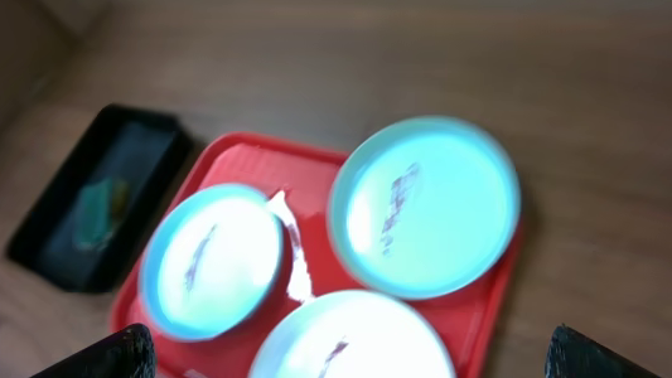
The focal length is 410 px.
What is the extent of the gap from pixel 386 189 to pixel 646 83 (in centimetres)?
28.8

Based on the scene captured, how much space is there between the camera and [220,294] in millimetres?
463

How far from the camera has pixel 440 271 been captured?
1.262ft

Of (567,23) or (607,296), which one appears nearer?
(607,296)

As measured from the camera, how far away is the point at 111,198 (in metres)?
0.568

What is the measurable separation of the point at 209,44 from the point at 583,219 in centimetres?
62.0

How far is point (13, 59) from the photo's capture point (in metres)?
0.807

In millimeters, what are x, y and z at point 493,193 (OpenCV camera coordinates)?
(152, 4, 388)

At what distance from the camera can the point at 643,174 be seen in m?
0.368

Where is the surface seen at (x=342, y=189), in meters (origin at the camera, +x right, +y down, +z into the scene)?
(0.007, 0.001, 0.444)

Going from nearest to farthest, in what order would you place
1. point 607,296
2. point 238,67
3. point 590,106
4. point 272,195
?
point 607,296, point 590,106, point 272,195, point 238,67

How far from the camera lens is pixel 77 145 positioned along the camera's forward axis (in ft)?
2.089

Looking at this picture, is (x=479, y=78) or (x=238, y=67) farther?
(x=238, y=67)

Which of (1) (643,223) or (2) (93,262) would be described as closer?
(1) (643,223)

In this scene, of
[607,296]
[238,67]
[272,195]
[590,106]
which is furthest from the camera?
[238,67]

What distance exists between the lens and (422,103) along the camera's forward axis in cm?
49.3

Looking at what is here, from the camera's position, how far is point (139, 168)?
0.609 m

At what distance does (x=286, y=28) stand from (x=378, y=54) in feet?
0.596

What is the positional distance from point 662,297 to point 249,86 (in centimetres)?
55.2

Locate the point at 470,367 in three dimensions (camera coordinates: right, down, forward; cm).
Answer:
(11.5, 15.2, 34.0)

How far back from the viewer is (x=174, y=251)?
514 millimetres

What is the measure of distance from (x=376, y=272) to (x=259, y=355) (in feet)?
0.450

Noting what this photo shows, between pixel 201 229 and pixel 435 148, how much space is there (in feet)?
0.988
